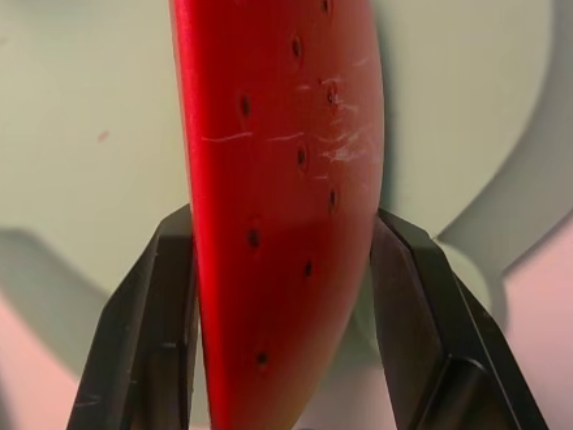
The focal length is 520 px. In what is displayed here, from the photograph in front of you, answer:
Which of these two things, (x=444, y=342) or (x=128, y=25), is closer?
(x=444, y=342)

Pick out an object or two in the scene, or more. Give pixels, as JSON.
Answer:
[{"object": "watermelon wedge", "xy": [275, 142]}]

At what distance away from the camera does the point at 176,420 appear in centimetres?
8.2

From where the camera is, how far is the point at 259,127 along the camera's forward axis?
0.078 meters

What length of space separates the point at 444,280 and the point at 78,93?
0.447 feet

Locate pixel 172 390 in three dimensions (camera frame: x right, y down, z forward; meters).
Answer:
(-0.018, 0.028, 0.081)

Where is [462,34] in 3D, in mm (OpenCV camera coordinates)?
(46, -47, 136)

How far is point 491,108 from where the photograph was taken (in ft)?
0.447

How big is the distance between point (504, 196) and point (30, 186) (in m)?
0.156

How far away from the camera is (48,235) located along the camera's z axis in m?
0.180

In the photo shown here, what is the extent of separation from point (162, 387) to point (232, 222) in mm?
29

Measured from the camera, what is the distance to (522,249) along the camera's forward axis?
13.8 cm

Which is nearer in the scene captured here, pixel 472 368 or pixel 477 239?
pixel 472 368

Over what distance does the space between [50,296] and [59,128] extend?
0.201ft

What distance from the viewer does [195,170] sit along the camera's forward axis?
72 mm

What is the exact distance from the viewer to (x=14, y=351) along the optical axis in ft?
0.623

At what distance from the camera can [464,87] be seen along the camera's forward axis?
137 mm
